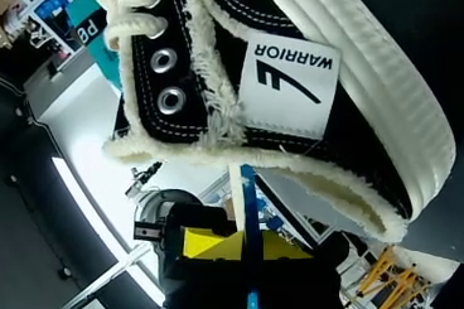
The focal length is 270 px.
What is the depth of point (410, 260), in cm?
216.3
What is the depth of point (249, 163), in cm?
9.6
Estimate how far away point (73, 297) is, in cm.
221.5
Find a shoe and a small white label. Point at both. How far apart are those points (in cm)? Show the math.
Shoe: pixel (257, 63), depth ≈ 9.4 cm
Small white label: pixel (288, 86), depth ≈ 9.3 cm
Gap in the image plane ≈ 1.4 cm
Depth gap = 9.4 - 9.3 = 0.1 cm
Distance = sqrt(gap in the image plane^2 + depth gap^2) = sqrt(1.4^2 + 0.1^2) = 1.4 cm
